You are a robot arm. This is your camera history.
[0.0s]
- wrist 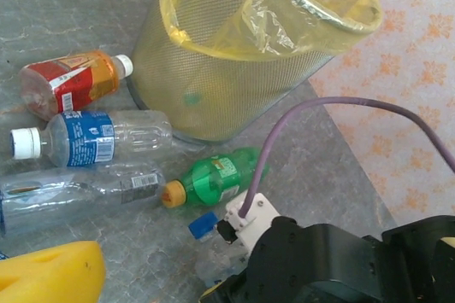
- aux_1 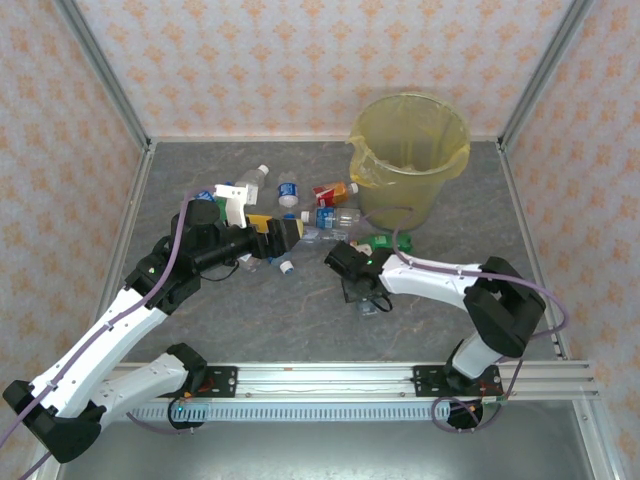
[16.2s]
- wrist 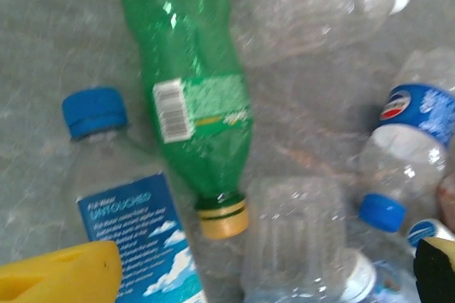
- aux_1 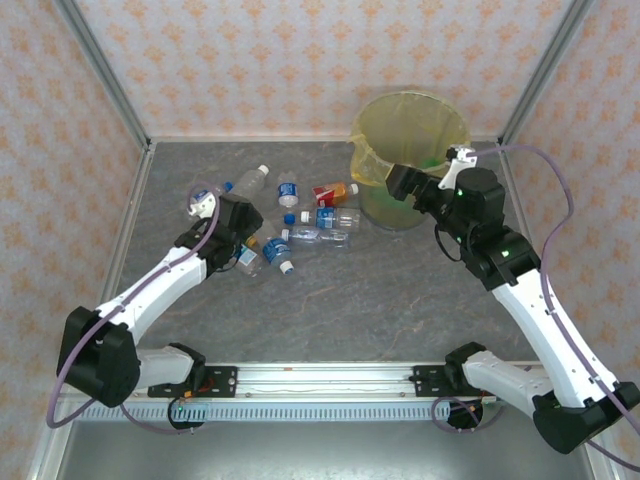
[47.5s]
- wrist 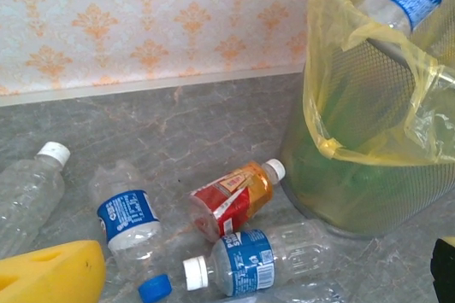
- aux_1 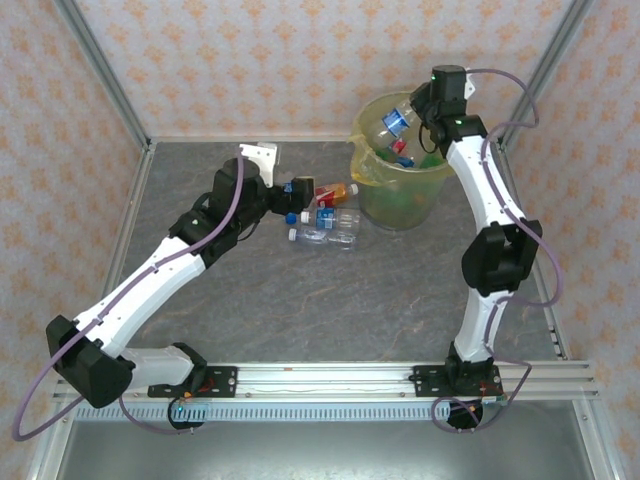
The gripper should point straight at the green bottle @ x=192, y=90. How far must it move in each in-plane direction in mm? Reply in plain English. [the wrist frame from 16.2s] 39mm to the left and 15mm up to line up with the green bottle @ x=192, y=90.
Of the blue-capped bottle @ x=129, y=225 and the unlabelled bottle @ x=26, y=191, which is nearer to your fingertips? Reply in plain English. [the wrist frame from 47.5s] the blue-capped bottle
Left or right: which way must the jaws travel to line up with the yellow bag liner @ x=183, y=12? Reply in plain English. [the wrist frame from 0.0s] Left, I think.
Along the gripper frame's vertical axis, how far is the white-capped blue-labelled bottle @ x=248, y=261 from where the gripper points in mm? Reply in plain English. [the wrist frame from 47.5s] I'd say 193mm down.
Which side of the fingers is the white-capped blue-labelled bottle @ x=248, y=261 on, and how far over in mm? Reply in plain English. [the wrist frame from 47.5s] Estimate: 17mm to the left.
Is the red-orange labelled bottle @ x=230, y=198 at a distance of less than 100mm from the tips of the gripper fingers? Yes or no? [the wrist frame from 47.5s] no
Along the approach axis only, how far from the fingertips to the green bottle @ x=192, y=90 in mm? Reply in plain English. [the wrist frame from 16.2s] 99mm or so.
